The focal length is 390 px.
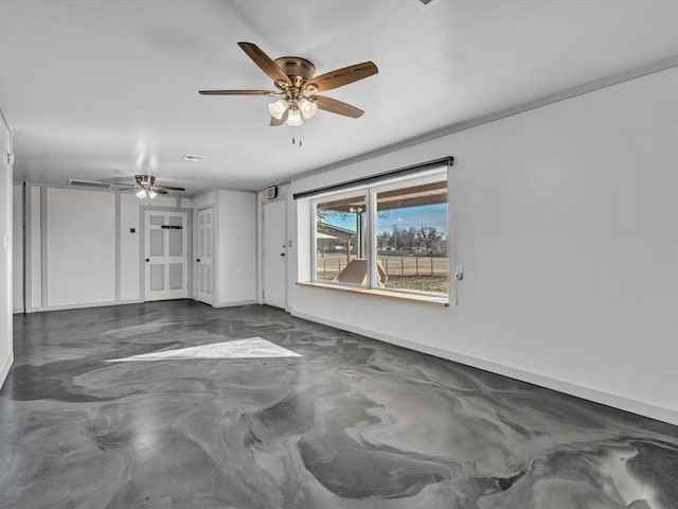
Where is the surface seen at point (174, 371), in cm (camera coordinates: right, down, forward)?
(-156, 111, 369)

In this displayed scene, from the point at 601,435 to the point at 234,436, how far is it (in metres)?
2.29

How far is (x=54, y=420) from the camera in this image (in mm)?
2646

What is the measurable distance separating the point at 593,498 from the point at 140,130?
4571 mm

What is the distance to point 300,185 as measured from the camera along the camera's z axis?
645 centimetres

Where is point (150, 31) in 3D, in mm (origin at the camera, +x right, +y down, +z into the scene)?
(-1044, -1238, 2160)

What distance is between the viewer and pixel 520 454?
2.22 meters

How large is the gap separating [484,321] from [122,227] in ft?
24.0

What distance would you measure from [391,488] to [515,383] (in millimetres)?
1912

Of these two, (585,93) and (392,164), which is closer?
(585,93)

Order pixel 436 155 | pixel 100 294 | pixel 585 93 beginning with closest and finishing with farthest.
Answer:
pixel 585 93, pixel 436 155, pixel 100 294

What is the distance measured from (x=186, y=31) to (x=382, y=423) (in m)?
2.68

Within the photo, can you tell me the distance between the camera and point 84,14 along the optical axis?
6.55ft

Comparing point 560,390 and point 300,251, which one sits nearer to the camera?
point 560,390

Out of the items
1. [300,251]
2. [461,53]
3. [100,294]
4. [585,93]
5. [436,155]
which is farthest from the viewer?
[100,294]

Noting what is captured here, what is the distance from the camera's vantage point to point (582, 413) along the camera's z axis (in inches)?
108

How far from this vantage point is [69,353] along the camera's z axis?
14.2ft

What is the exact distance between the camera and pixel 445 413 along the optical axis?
2.77 m

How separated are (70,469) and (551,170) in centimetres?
384

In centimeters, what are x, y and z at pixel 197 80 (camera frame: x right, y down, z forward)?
(-101, -125, 279)

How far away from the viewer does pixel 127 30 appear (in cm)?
215

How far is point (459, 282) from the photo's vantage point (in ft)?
12.9
